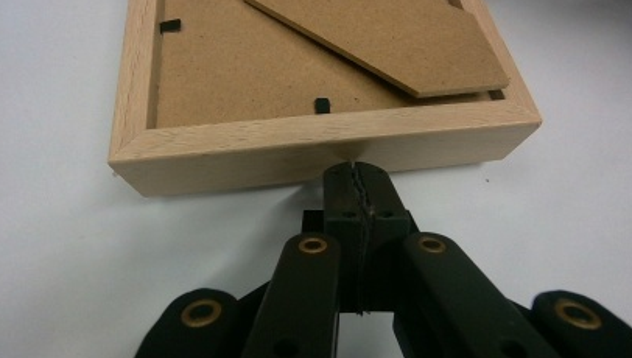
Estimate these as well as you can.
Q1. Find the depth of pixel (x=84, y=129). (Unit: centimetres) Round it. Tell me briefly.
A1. From the lens, pixel (x=84, y=129) is about 12 centimetres away.

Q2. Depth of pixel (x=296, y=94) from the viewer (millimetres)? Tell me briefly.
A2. Seen from the camera, pixel (x=296, y=94) lies at a depth of 96 millimetres.

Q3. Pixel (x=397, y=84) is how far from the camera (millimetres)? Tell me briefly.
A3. From where the picture was taken, pixel (x=397, y=84) is about 95 millimetres away.

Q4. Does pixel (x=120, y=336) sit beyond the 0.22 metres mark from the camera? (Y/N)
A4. N.

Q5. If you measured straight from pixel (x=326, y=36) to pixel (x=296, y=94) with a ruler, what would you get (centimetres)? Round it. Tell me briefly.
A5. Pixel (x=326, y=36) and pixel (x=296, y=94) are 2 centimetres apart.

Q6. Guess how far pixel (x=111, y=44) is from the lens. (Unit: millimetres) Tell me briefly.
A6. From the lens, pixel (x=111, y=44) is about 142 millimetres away.

